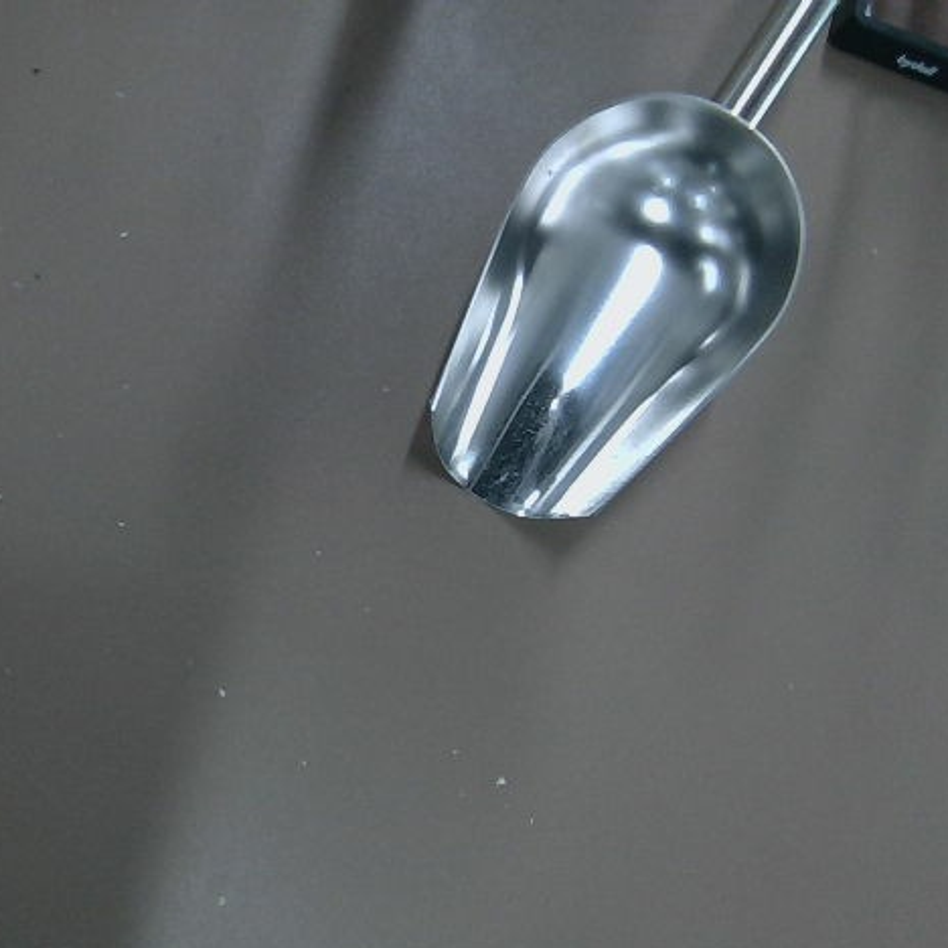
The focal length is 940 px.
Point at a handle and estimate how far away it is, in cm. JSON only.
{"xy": [762, 71], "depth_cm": 31.1}
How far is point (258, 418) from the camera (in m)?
0.335
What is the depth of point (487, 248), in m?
0.349
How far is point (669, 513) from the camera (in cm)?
34.5
